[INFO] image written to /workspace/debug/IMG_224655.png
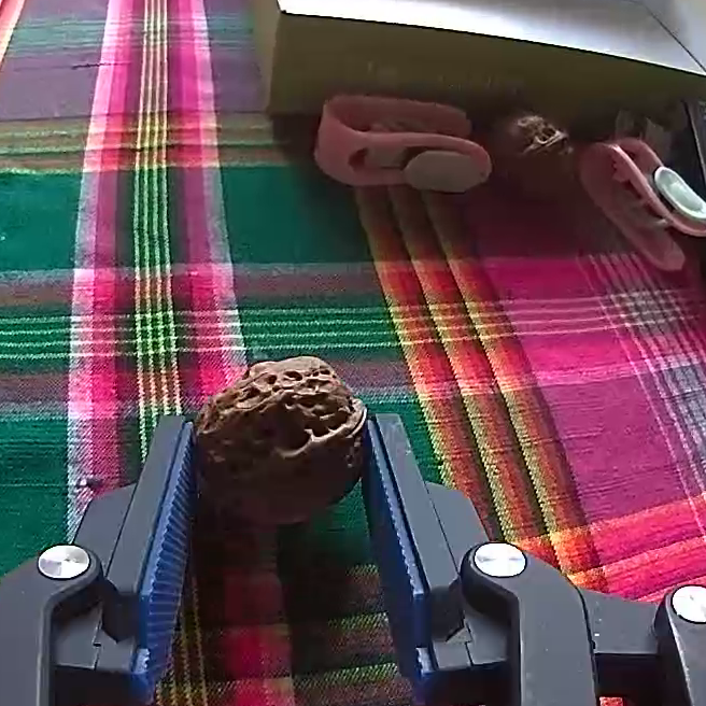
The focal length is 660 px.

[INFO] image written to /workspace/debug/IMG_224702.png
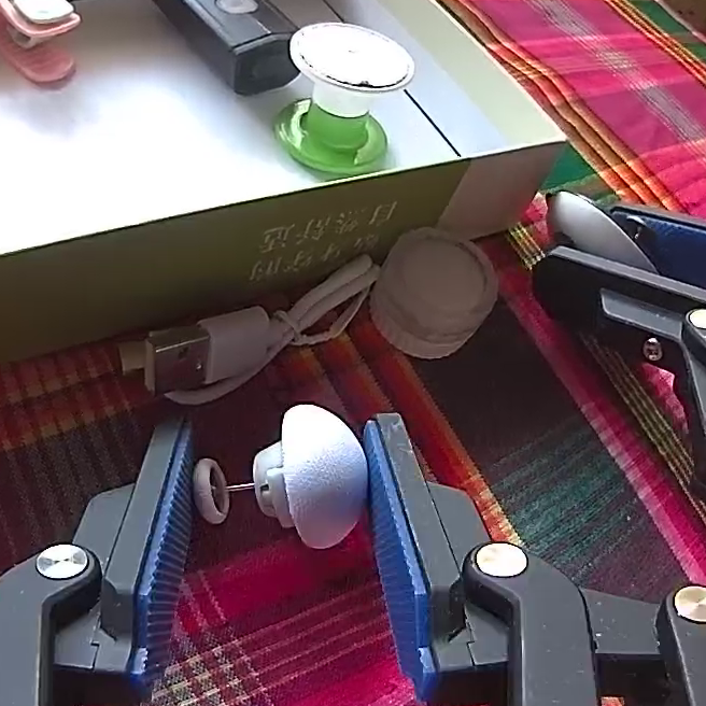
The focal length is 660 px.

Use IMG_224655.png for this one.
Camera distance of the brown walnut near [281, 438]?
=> I'd estimate 10.5cm.
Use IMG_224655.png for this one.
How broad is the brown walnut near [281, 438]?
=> About 2.7cm, judging by the image.
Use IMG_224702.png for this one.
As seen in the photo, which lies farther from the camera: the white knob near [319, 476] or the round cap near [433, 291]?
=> The round cap is farther.
